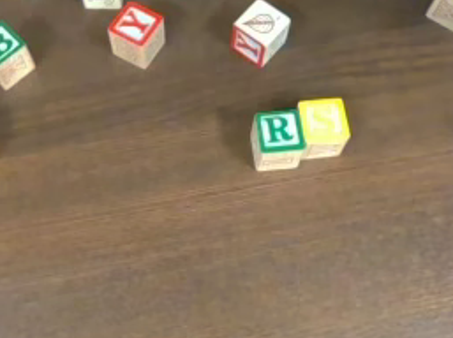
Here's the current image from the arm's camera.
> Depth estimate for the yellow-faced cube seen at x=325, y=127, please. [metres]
0.381
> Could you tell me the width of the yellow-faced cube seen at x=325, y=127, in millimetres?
30
